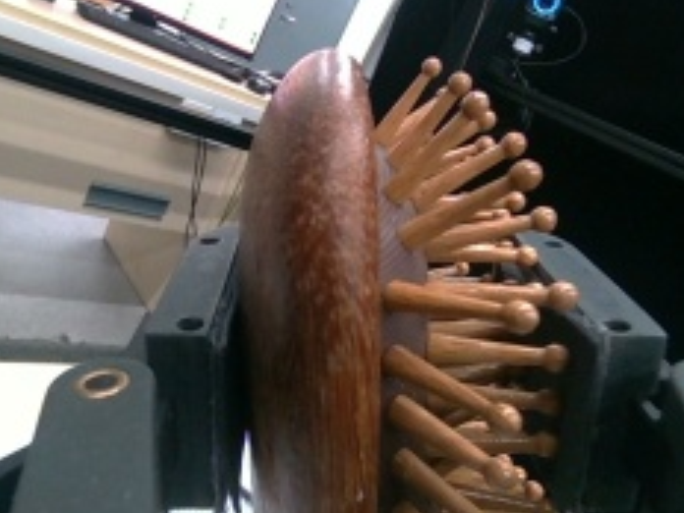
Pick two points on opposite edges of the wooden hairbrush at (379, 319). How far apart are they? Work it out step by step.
Real span: about 3.8 cm
Edge pixels: (246, 322), (538, 317)
Span in pixels = sqrt((538 - 246)^2 + (322 - 317)^2) = 292 px
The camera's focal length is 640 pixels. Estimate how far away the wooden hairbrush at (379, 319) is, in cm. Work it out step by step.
Distance = focal length * real span / span in pixels = 640 * 3.8 / 292 = 8.3 cm
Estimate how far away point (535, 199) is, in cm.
145.2
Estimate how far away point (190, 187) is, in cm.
167.3
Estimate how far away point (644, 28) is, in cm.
129.2
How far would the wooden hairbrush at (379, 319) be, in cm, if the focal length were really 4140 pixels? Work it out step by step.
Distance = focal length * real span / span in pixels = 4140 * 3.8 / 292 = 53.9 cm
